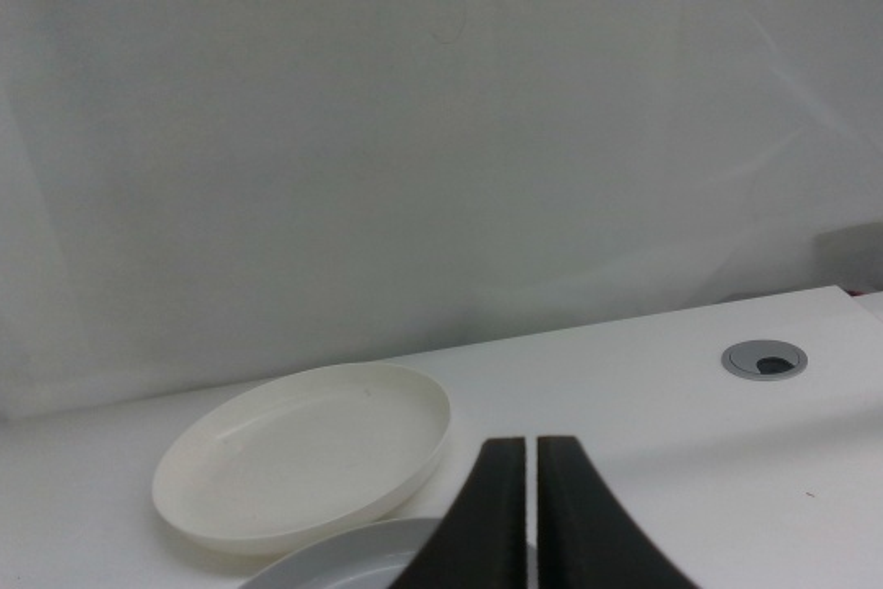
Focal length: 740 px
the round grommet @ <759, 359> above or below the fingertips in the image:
Above.
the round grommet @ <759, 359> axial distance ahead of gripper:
0.374 m.
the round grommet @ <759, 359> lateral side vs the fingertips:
Right.
